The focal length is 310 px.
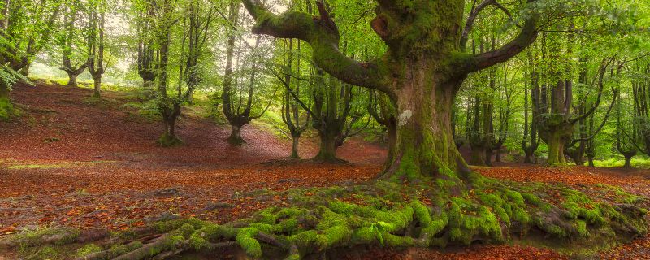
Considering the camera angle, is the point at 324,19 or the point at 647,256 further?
the point at 324,19

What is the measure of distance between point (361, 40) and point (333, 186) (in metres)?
7.83

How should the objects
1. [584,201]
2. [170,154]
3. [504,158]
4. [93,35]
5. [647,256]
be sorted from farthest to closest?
1. [504,158]
2. [93,35]
3. [170,154]
4. [584,201]
5. [647,256]

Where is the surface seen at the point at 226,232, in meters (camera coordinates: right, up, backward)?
(-1.08, -1.13, -3.39)

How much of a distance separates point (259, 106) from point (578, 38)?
1781 cm

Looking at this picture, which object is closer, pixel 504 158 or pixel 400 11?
pixel 400 11

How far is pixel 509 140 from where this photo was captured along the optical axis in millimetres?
25531

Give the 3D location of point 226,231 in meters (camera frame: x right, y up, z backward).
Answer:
(-1.09, -1.11, -3.40)

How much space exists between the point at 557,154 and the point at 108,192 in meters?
18.0

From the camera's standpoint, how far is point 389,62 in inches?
275

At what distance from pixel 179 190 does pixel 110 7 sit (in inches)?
618

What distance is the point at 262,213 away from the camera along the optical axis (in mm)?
4031

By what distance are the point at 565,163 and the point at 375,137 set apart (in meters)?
17.0

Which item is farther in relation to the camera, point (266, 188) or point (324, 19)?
point (324, 19)

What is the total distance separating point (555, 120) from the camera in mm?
14898

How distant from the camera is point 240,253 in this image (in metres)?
3.28

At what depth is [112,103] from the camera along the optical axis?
23.5 meters

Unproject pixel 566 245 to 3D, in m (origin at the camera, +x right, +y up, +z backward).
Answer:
(4.24, -2.03, -5.41)

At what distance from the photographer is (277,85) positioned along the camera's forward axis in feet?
60.4

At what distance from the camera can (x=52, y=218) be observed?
4.03 metres

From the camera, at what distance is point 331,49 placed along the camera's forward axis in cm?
736

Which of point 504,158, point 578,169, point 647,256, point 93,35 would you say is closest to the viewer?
point 647,256

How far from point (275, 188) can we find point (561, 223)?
5.39m
